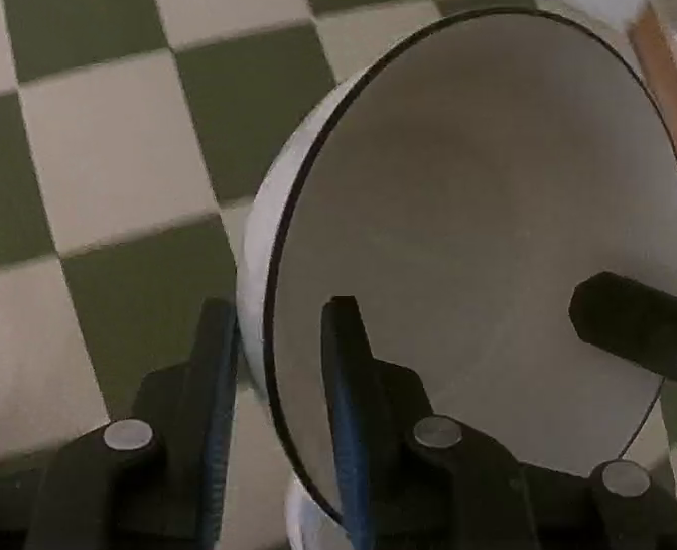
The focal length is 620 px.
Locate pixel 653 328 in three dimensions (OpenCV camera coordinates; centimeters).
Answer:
(8.5, 1.8, 15.3)

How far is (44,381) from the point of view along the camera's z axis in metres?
0.233

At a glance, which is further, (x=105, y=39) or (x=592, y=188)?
(x=105, y=39)

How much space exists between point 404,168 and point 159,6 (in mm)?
175

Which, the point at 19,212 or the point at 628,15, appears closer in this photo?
the point at 19,212

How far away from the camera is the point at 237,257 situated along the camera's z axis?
0.262 m

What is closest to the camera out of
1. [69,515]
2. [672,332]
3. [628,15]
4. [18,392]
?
[69,515]

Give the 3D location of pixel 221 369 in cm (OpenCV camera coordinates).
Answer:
(-1.9, 1.6, 10.0)

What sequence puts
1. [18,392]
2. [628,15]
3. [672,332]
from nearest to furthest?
[672,332] < [18,392] < [628,15]

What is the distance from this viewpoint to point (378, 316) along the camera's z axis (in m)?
0.154

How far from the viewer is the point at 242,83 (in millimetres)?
267

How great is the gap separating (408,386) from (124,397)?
178mm

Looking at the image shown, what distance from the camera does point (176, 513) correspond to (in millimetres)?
73

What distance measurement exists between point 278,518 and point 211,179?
0.153m

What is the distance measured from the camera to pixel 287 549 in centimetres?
26.2

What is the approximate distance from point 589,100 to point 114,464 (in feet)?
0.434

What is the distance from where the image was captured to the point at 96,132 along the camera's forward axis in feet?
0.804

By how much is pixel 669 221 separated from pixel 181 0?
0.226m

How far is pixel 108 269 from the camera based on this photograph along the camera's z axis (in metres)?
0.244

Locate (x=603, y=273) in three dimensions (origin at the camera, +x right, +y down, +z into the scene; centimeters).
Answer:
(7.5, 0.2, 16.6)

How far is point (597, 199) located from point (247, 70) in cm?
17.4

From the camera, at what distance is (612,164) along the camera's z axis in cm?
15.3

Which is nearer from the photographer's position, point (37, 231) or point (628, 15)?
point (37, 231)
